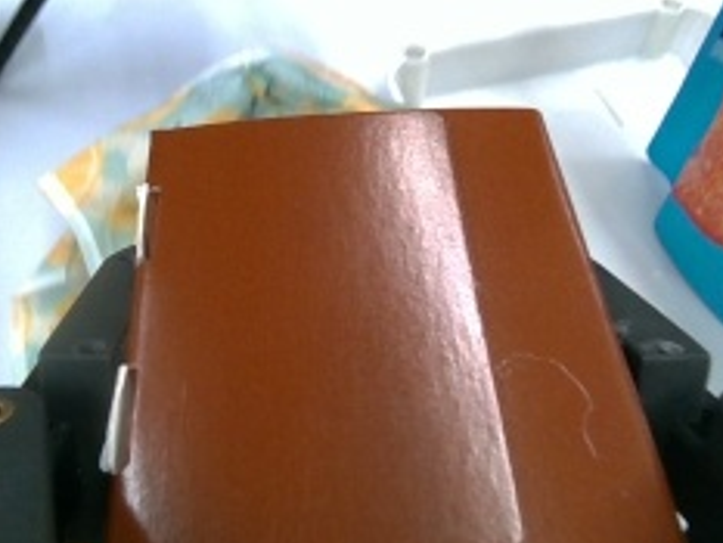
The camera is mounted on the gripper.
The real-world distance between the spot at (x=41, y=131) and the spot at (x=262, y=246) is approximately 38 centimetres.
Looking through the camera, the spot at (x=262, y=246) is about 8 centimetres away.
The vector from the spot at (x=308, y=408) to the spot at (x=125, y=162) has a length of 26 centimetres.
The Euclidean distance from the spot at (x=414, y=287) to the spot at (x=166, y=277) measures 3 centimetres.
As for the spot at (x=187, y=541) and the spot at (x=41, y=131), the farther away is the spot at (x=41, y=131).
Weighing the spot at (x=166, y=277) against the spot at (x=125, y=162) for camera distance, the nearer is the spot at (x=166, y=277).
